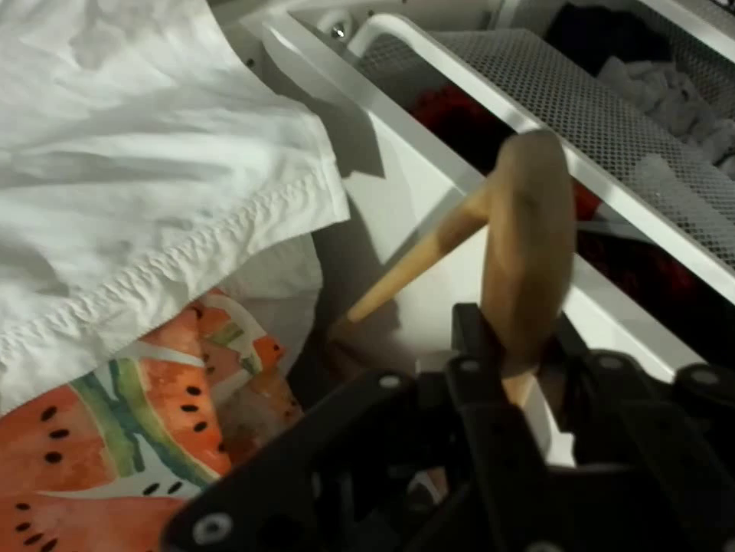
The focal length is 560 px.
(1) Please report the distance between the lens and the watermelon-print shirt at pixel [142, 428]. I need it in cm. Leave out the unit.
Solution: 23.6
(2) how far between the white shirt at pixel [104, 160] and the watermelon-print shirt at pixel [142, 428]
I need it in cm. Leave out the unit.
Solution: 11.3
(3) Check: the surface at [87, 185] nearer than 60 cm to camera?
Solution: yes
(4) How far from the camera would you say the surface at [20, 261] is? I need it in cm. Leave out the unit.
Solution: 22.7
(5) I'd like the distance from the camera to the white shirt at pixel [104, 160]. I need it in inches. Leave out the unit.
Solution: 9.7
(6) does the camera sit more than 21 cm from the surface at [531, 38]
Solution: yes
